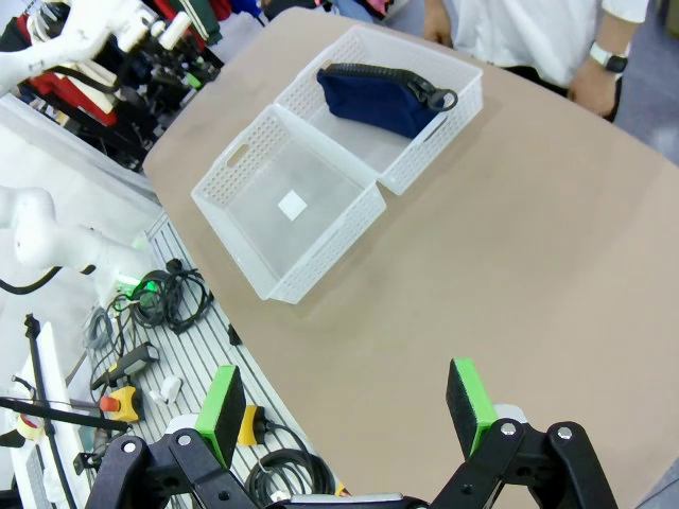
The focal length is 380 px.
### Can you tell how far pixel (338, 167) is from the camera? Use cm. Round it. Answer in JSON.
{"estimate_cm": 58}

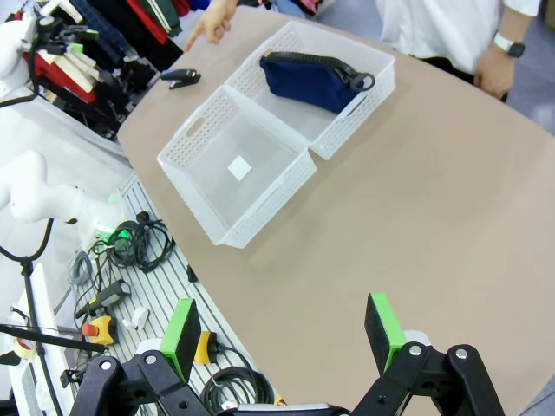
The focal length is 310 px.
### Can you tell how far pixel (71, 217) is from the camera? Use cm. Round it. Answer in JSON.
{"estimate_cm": 81}

